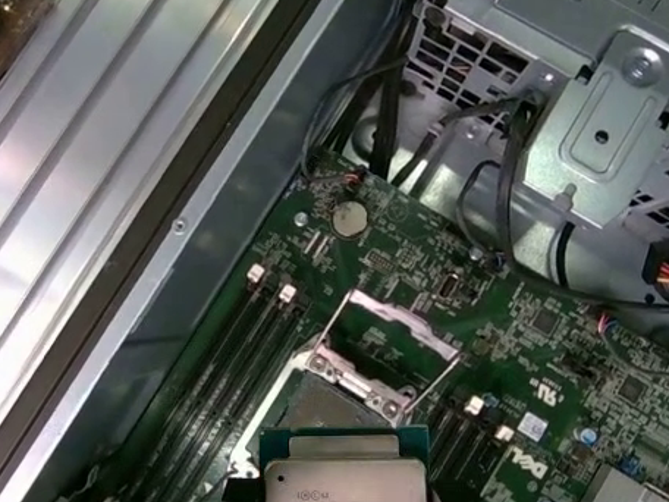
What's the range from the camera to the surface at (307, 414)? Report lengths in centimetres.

Depth: 31.9 cm.

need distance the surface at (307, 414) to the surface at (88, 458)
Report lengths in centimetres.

Best guess: 11.6 cm.

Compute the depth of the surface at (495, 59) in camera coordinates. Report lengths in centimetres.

Around 28.2 cm.

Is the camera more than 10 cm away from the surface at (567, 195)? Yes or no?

Yes

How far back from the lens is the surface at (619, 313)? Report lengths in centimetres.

The surface at (619, 313) sits about 33.9 cm away.

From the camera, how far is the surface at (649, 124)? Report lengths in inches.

Roughly 10.1 in.

